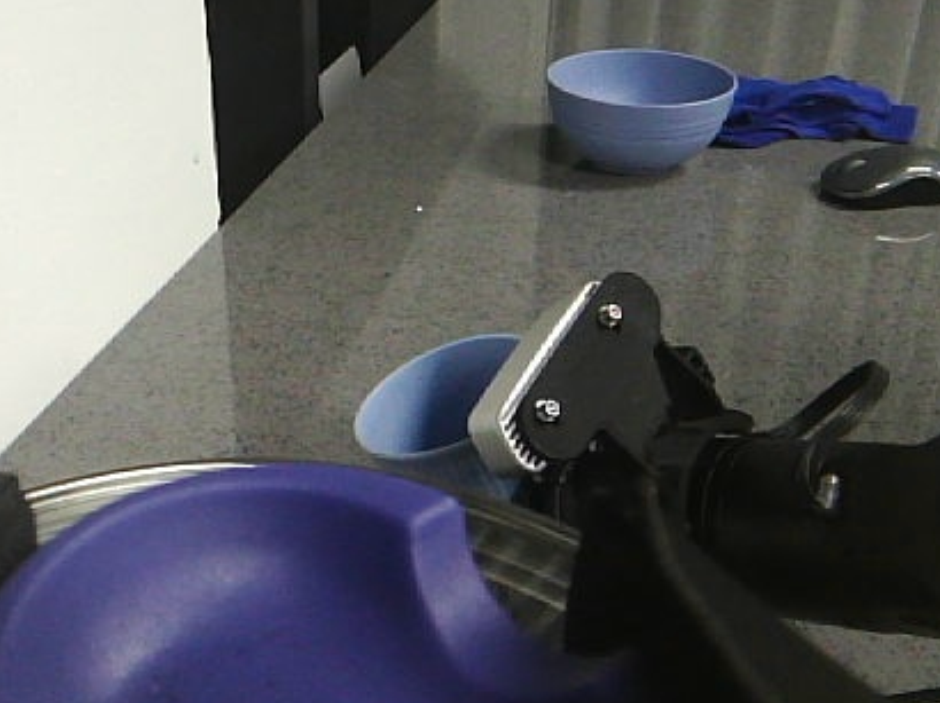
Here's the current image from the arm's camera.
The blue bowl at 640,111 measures 12.8 cm across.
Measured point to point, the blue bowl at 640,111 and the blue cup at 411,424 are 43.5 cm apart.
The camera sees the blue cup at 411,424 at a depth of 48.2 cm.
